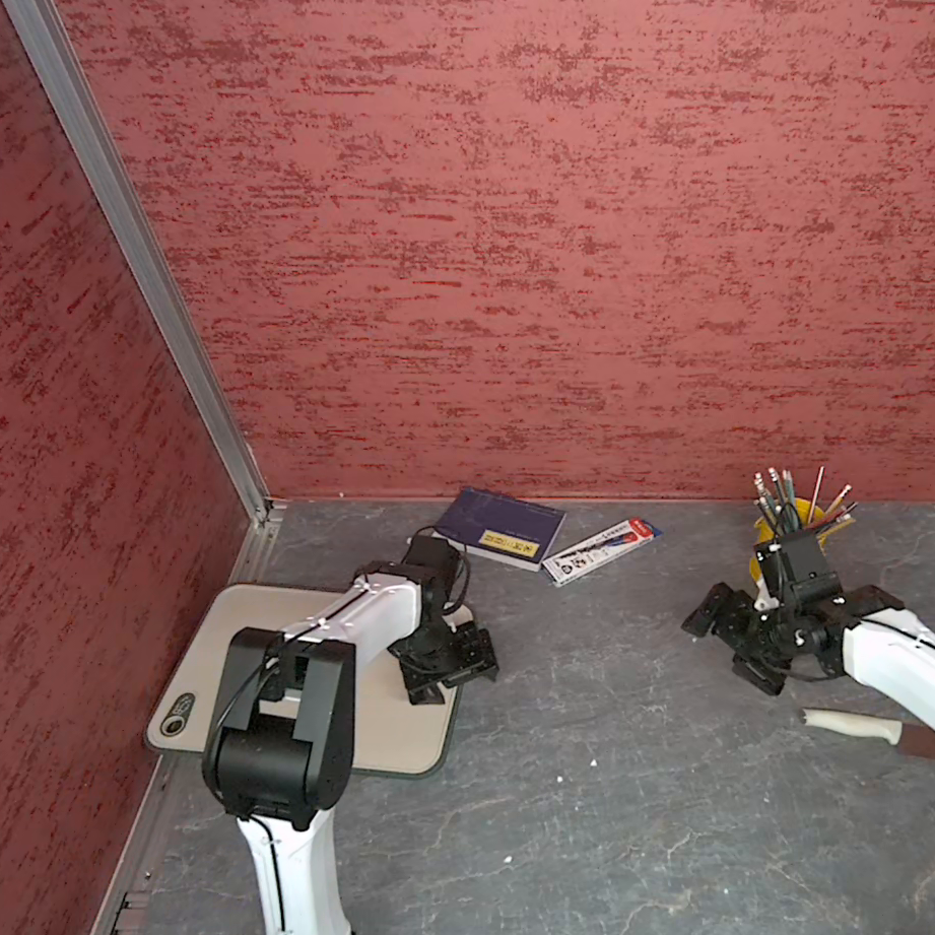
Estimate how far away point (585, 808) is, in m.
0.905
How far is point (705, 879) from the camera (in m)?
0.854
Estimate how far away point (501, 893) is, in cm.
84.3
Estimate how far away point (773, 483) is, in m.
1.065
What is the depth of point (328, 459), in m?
1.209
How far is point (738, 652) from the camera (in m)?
0.820
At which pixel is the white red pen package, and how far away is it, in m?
(618, 540), 1.162 m
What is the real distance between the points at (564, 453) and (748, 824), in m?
0.628
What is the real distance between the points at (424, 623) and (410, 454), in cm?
53.0
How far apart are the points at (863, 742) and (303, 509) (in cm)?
93.1
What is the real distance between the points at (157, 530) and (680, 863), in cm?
80.0
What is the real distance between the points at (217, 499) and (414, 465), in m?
0.307
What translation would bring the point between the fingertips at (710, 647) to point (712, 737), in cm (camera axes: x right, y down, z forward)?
1.1, 12.4, 4.6
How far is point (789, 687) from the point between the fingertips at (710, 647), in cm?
16.7
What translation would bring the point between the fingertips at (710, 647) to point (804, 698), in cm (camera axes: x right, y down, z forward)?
14.5, 8.0, 8.7
